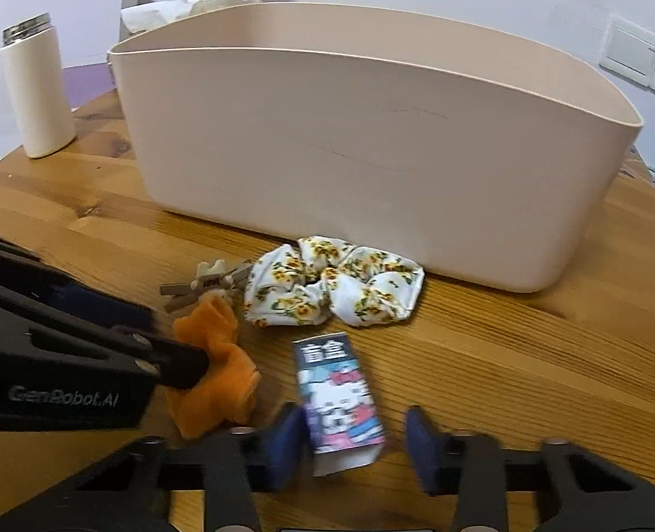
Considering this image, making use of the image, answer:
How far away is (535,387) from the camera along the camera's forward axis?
17.8 centimetres

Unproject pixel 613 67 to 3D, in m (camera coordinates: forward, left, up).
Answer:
(0.460, -0.410, 0.314)

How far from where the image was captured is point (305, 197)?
0.212 meters

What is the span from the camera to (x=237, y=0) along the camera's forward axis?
0.508 m

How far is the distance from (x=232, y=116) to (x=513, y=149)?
128 millimetres

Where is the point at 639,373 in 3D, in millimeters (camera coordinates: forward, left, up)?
(182, -176, -56)

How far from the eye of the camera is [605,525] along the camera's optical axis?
4.6cm

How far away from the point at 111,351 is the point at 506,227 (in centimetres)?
17.2

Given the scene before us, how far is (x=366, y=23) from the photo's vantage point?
1.037 ft

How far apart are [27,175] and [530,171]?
1.426 ft

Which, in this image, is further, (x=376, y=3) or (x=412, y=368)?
(x=376, y=3)

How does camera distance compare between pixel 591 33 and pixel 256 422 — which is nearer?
pixel 256 422

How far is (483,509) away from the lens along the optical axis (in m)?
0.059

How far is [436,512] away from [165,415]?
0.121 m

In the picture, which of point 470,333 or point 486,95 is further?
point 470,333

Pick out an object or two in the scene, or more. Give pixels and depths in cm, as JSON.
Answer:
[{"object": "beige bin", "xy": [362, 162], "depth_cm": 18.6}]

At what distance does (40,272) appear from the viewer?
13.8 centimetres

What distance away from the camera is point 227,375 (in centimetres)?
15.4
